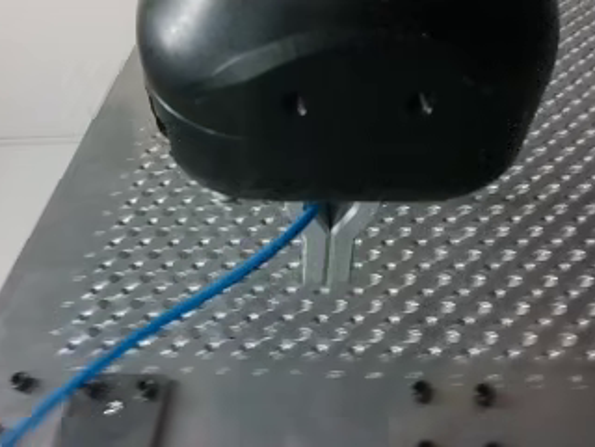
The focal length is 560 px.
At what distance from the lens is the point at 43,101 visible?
1.561 metres

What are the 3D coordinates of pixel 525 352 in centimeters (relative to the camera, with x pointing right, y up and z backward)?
(11.9, -6.8, -29.9)

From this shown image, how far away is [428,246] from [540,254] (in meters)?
0.066

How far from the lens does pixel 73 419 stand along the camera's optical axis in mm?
281

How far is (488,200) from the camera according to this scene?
38.4 cm

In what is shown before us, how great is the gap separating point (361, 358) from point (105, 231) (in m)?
0.197

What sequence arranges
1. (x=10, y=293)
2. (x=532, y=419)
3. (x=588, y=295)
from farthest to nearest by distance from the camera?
(x=10, y=293) > (x=588, y=295) > (x=532, y=419)

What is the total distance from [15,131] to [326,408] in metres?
1.630

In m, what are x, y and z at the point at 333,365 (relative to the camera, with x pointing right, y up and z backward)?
(0.019, -0.076, -0.300)

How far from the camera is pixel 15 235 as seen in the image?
1.419 m

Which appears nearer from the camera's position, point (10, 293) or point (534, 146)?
point (10, 293)

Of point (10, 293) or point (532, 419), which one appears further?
point (10, 293)

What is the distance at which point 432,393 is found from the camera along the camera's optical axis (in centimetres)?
28.5

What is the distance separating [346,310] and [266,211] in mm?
100

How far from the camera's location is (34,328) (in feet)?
1.079

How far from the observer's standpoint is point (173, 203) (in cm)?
40.1

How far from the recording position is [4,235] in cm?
142.1
